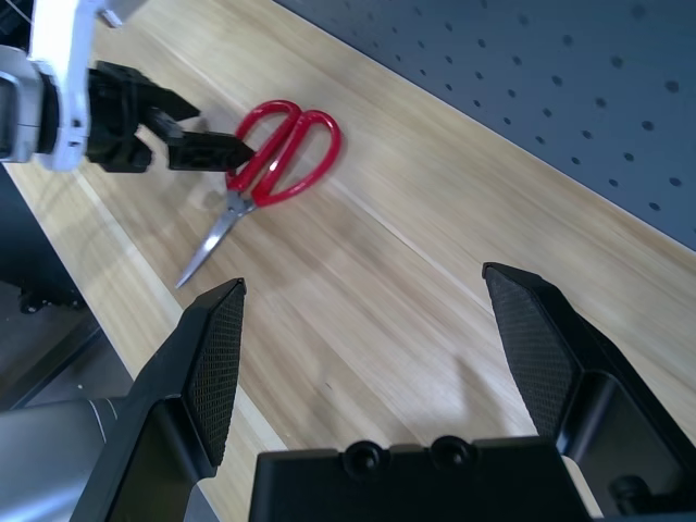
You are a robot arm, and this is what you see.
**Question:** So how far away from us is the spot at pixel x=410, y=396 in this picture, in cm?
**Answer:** It's roughly 24.4 cm from the lens.

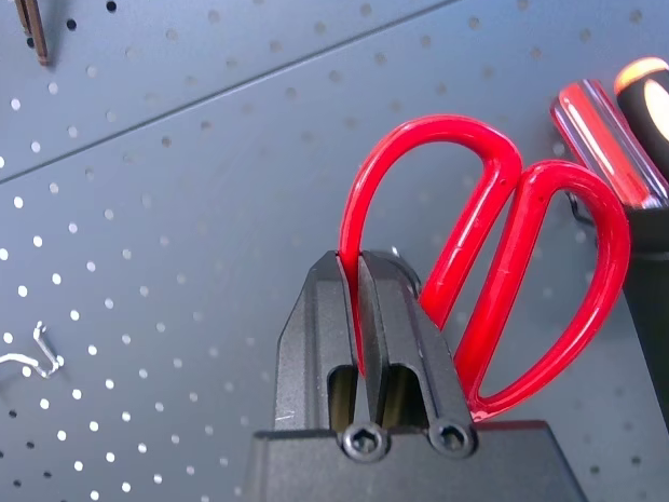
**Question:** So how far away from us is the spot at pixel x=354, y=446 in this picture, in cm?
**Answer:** It's roughly 6.1 cm from the lens.

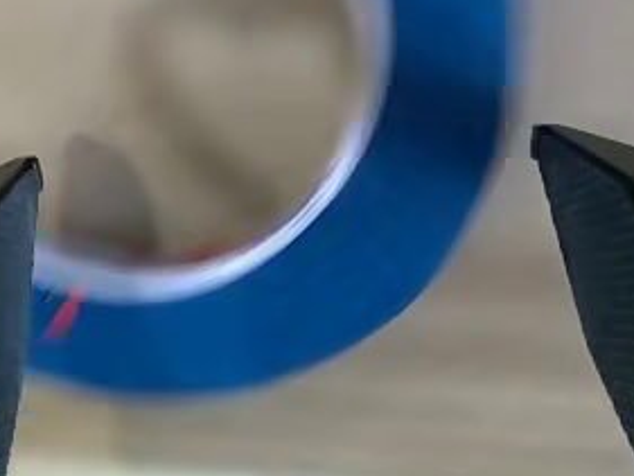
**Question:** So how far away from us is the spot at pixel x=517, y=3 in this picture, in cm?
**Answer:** It's roughly 13.8 cm from the lens.

